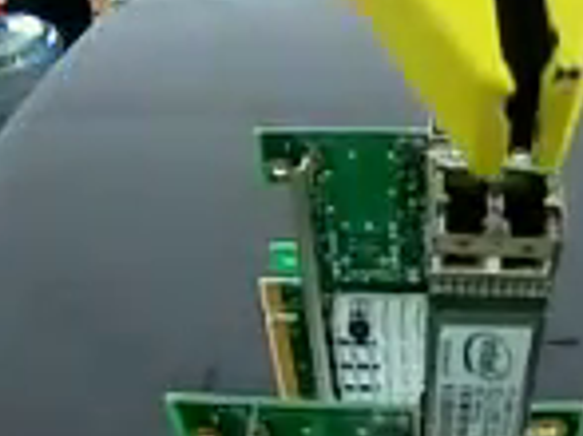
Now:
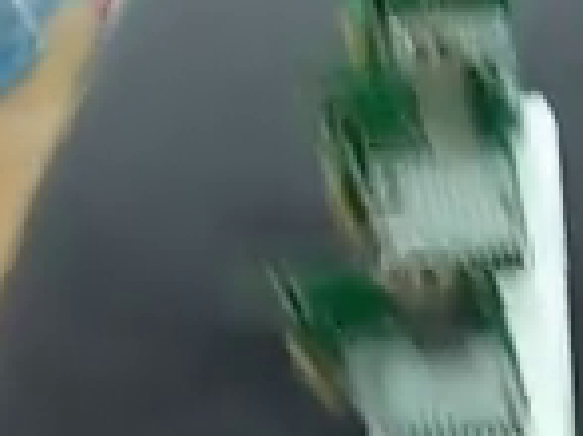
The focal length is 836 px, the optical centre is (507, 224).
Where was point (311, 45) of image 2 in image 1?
[198, 284]
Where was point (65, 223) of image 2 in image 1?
out of view
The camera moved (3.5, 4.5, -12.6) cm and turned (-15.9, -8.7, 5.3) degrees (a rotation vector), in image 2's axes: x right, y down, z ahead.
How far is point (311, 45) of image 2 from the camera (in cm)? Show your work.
Match in image 1: (198, 284)
Lens distortion: too large to triangulate
Depth ≈ 49.2 cm
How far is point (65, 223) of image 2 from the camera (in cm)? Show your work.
Match in image 1: out of view, so can't triangulate
Depth ≈ 43.1 cm
